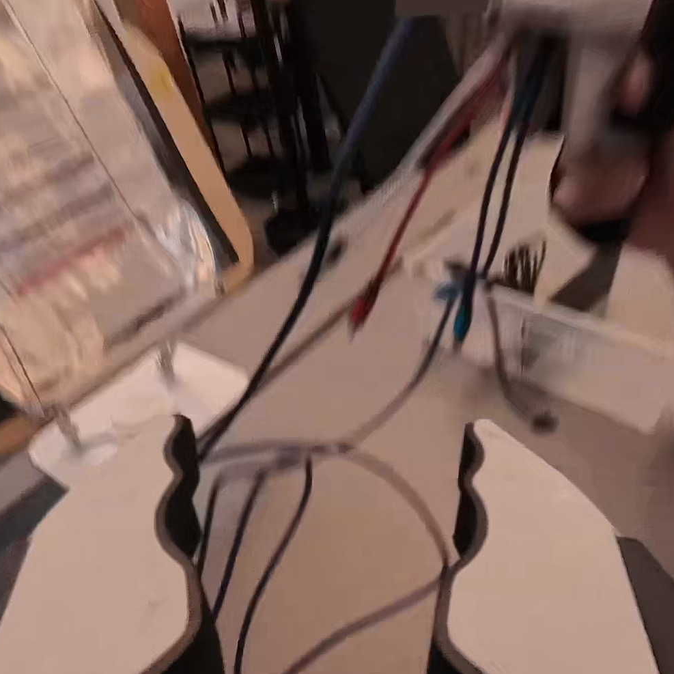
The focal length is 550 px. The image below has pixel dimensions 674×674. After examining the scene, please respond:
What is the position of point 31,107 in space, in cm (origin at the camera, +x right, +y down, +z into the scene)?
(-23.2, -16.3, 46.4)

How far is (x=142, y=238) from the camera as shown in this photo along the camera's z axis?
1.692ft

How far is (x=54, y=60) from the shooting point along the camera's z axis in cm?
47.8

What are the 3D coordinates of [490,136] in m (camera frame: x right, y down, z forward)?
(0.299, -0.364, 1.192)

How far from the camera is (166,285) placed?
523 mm

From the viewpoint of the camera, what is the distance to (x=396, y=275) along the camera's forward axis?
78.7 centimetres

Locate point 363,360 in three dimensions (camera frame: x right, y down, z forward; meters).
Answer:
(0.031, 0.035, 0.647)

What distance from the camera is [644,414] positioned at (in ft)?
1.610

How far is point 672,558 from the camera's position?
0.394 m

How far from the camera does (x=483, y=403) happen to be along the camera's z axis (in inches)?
22.11

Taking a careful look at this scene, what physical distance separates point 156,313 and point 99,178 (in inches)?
4.52

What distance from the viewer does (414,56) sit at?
1.288 meters

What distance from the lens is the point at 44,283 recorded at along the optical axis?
1.505 feet
